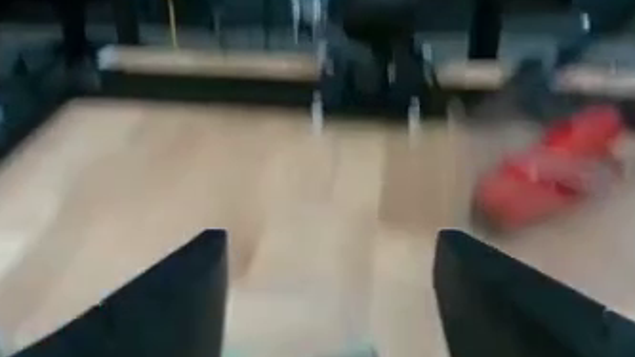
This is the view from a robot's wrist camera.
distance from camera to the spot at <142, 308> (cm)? 7.3
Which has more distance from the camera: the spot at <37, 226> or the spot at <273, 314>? spot at <37, 226>
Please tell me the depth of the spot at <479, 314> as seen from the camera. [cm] 9.0
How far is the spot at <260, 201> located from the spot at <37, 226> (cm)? 19.6
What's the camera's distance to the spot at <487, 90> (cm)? 73.6
